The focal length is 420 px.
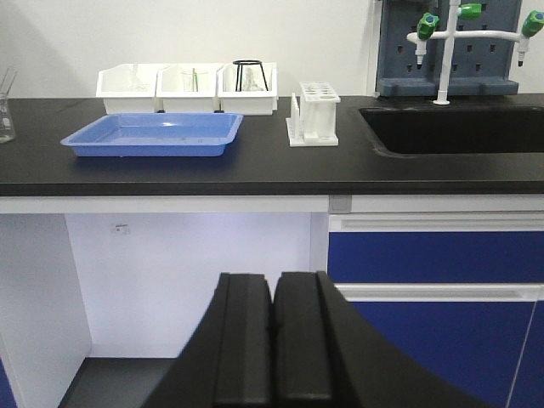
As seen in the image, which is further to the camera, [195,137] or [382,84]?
[382,84]

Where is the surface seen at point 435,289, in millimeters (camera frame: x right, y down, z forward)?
(300, 181, 790)

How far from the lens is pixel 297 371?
8.2cm

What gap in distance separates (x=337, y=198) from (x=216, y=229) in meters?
0.521

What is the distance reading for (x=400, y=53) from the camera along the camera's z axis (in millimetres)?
1298

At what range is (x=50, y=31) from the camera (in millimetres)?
1324

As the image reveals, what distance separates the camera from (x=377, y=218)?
2.420 feet

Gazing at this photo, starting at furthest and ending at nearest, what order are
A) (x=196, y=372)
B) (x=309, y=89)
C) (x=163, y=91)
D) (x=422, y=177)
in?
(x=163, y=91) → (x=309, y=89) → (x=422, y=177) → (x=196, y=372)

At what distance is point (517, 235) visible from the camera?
74.6 cm

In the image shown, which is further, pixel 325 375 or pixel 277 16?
pixel 277 16

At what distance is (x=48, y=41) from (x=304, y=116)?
0.950m

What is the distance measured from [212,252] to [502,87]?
3.169ft

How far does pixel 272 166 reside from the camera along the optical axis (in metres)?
0.767

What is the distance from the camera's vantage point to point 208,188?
0.704 m

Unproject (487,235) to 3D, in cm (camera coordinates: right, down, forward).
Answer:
(37.4, 7.5, 74.7)

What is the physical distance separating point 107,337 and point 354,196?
98.1cm

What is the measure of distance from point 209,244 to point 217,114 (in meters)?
0.374

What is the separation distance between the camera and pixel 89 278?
1226 millimetres

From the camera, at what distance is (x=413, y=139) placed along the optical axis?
120.9 cm

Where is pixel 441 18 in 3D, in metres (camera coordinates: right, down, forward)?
(0.492, -0.511, 1.251)

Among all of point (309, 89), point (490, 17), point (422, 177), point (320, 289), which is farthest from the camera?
point (490, 17)

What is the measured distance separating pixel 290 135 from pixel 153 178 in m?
0.340

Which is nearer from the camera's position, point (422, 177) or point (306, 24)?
point (422, 177)
